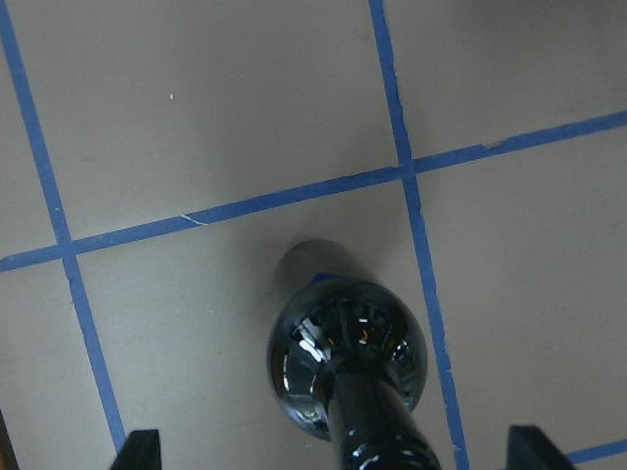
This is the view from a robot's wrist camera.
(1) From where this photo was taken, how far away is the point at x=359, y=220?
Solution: 0.386 metres.
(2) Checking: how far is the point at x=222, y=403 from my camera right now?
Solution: 0.399 metres.
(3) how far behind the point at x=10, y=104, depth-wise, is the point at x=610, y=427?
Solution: 0.065 metres.
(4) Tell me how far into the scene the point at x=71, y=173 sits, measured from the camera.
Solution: 0.367 metres.
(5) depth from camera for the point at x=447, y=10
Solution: 0.369 metres.
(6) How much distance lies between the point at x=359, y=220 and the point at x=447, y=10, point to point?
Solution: 0.147 metres.
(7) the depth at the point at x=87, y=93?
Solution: 0.361 metres.
